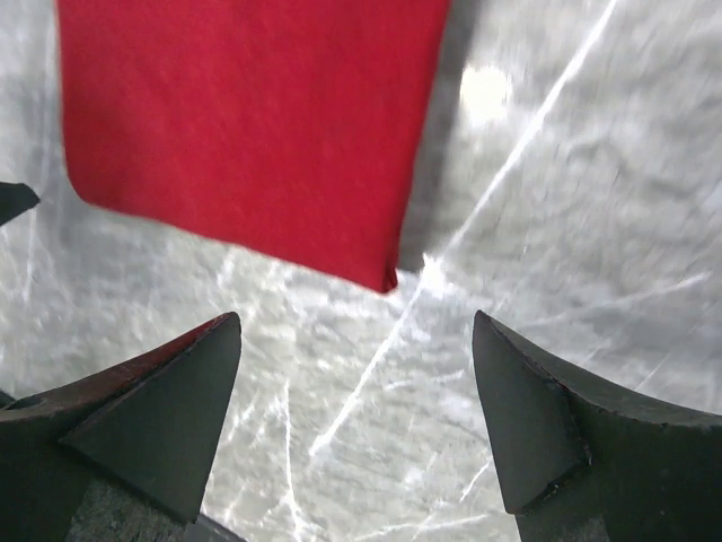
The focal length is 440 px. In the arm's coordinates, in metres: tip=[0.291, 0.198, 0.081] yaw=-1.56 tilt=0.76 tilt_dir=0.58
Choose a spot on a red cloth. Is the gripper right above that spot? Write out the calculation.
Red cloth: pixel (256, 124)
Going straight down, the gripper lands at: (428, 274)
Offset right in the image ≈ -0.072 m
Offset up in the image ≈ 0.068 m
Image right, in the arm's axes = (cos(yaw), sin(yaw)) = (cos(-1.56), sin(-1.56)) = (0.011, -1.000)
Image up, in the arm's axes = (-sin(yaw), cos(yaw)) = (1.000, 0.011)
Move = offset right × image right + offset up × image up = -0.072 × (0.011, -1.000) + 0.068 × (1.000, 0.011) = (0.067, 0.073) m
Goal = tip + move = (0.291, 0.198) + (0.067, 0.073) = (0.358, 0.271) m
Distance to move = √(0.067² + 0.073²) = 0.099 m
Lined up (within 0.02 m)? 0.099 ≥ 0.02, so no
